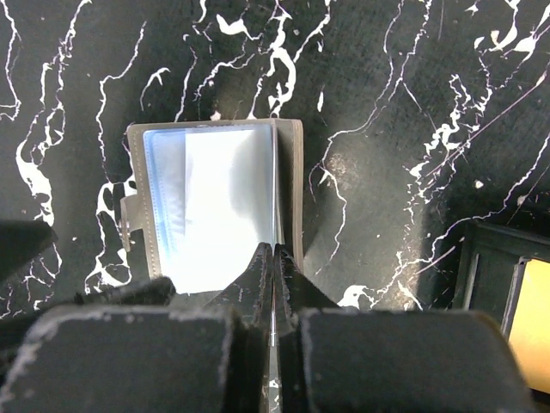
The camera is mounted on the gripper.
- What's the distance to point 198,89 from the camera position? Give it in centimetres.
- Approximately 18.7 cm.
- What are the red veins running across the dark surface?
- The veins are white, not red.
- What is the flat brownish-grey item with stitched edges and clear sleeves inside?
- It looks like an open wallet or card holder.
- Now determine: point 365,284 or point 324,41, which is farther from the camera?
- Point 365,284.
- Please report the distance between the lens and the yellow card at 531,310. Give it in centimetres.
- Approximately 19.3 cm.
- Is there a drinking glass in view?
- No, there isn't one.
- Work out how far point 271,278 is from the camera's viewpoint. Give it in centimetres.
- Approximately 10.5 cm.
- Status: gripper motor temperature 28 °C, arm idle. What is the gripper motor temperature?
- 28 °C
